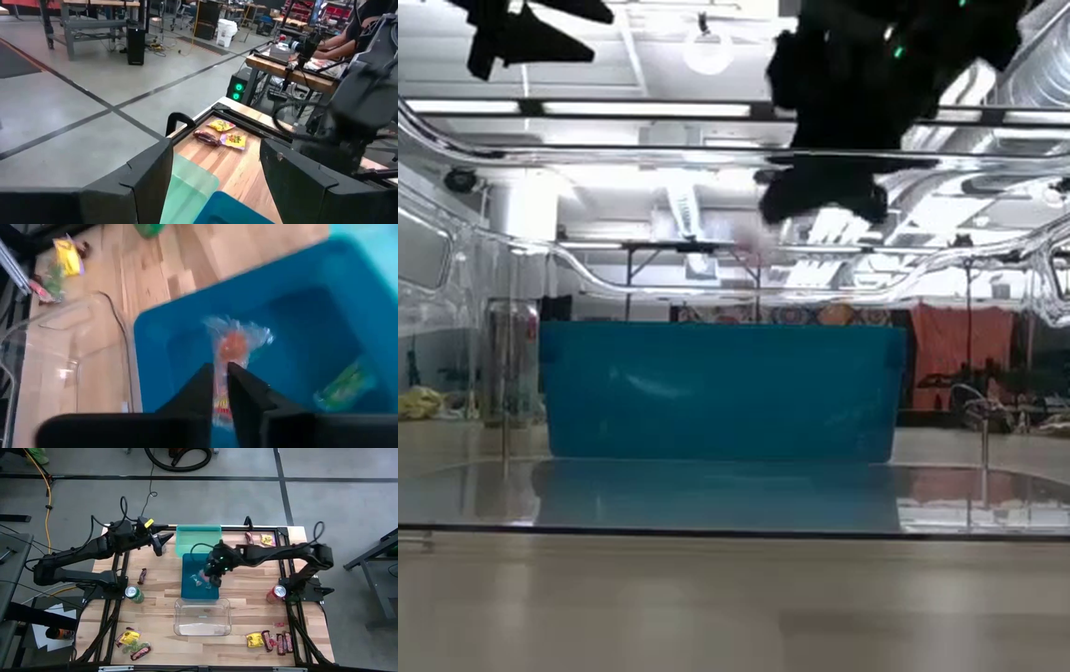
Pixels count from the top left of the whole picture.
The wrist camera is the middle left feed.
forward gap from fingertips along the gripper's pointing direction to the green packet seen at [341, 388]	7.9 centimetres
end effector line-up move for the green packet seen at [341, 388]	right 13.1 centimetres / down 6.7 centimetres
